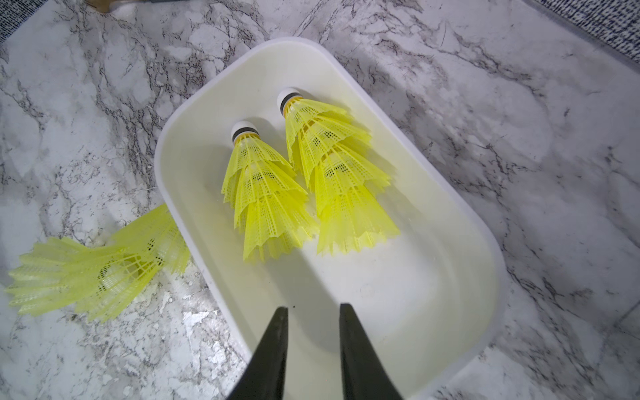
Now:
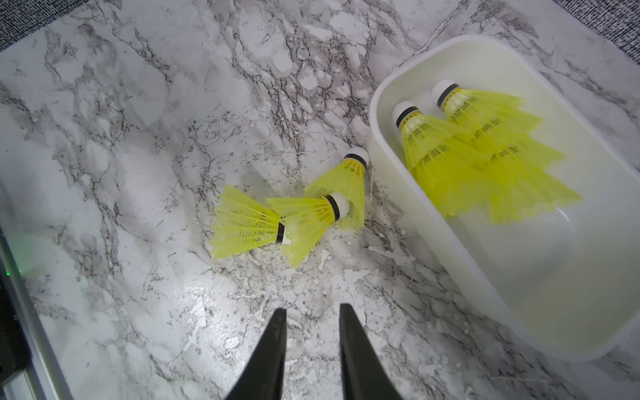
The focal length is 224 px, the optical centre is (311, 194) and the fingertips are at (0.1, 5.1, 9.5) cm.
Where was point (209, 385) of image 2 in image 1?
out of view
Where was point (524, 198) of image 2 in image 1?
[338, 230]
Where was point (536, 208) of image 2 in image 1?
[348, 243]
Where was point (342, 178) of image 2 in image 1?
[158, 220]
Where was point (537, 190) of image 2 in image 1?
[350, 221]
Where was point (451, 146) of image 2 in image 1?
[263, 173]
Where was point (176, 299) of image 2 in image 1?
[35, 347]
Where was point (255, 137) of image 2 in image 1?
[111, 177]
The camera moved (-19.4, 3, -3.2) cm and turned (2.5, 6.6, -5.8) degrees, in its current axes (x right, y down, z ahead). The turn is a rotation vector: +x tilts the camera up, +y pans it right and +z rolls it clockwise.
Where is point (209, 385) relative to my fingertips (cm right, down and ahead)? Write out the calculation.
In image 1: out of view, so can't triangulate
Depth by eye ≈ 20.7 cm
Right of the camera ≈ -9.5 cm
Down from the camera ≈ 16.5 cm
From the fingertips = (right, down, depth) - fingertips = (-9.5, 16.5, 20.7) - (0.1, 5.1, 9.5) = (-9.6, 11.4, 11.2) cm
Between the fingers? no
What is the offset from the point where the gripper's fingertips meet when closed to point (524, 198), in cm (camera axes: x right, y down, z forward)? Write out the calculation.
In image 1: (338, 230)
Lens distortion: small
With the camera's turn undone = (338, 230) rotated by (-2.5, -6.6, 5.8) degrees = (308, 241)
Parallax in x = 308 - 524 = -216 px
Pixels from centre = 308 - 311 = -3 px
Depth = (focal length × move right - pixels from centre × move ahead) / parallax = (224 × (-19.4) - (-3) × (-3.2)) / (-216) = (-4345.6 - 9.6) / (-216) = -4355.2 / (-216) = 20.2 cm
Right of the camera = (x - centre x) × depth / focal length = (524 - 311) × 20.2 / 224 = 19.2 cm
Down from the camera = (y - centre y) × depth / focal length = (198 - 194) × 20.2 / 224 = 0.4 cm
From the fingertips = (right, down, depth) - fingertips = (19.2, 0.4, 20.2) - (0.1, 5.1, 9.5) = (19.1, -4.7, 10.7) cm
Between the fingers? no
